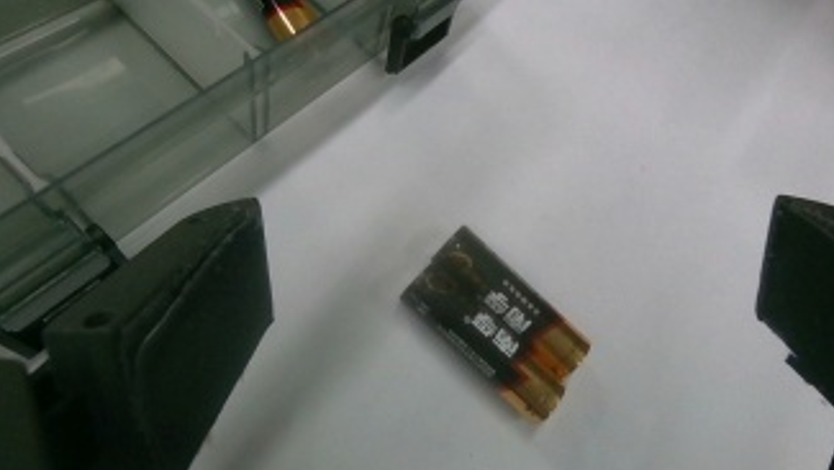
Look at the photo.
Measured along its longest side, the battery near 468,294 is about 4.8 centimetres.
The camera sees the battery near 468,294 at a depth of 14.9 centimetres.
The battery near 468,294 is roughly 2.6 centimetres across.
